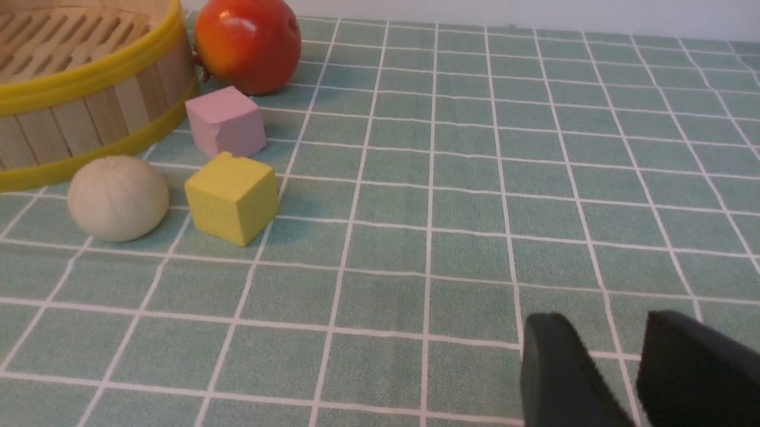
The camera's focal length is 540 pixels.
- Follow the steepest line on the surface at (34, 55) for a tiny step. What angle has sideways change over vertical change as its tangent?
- 88°.
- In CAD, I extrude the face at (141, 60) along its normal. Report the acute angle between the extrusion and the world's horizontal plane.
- 2°.
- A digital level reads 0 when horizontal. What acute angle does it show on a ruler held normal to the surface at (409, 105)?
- 90°.
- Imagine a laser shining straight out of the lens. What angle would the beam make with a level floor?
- 43°.
